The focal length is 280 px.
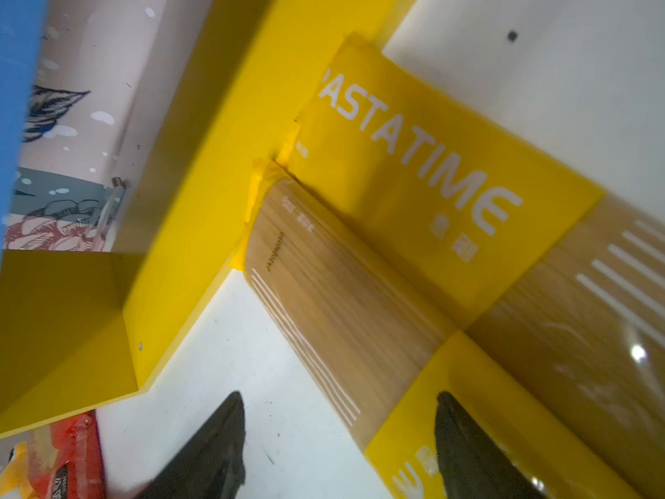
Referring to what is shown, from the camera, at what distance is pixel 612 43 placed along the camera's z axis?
101mm

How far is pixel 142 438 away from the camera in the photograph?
34.9cm

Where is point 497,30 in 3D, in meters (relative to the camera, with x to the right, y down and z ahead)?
(0.076, -0.094, 0.125)

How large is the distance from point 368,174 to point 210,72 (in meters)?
0.22

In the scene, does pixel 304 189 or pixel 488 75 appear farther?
pixel 304 189

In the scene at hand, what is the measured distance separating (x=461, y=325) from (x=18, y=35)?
0.593ft

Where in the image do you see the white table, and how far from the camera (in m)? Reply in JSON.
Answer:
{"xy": [245, 345], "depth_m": 0.231}

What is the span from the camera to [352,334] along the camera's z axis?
135mm

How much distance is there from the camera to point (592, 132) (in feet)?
0.34

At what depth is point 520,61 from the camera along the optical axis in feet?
0.39

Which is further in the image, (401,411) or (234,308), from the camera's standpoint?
(234,308)

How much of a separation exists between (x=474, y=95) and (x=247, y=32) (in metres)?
0.20

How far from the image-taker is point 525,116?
117 millimetres

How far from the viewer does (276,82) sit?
20.5 cm

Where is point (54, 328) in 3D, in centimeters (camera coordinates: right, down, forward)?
(-30.8, 8.2, 32.1)

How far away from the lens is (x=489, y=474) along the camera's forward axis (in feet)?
0.20

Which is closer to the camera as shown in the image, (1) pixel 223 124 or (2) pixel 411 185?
(2) pixel 411 185

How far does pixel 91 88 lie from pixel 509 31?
541 millimetres
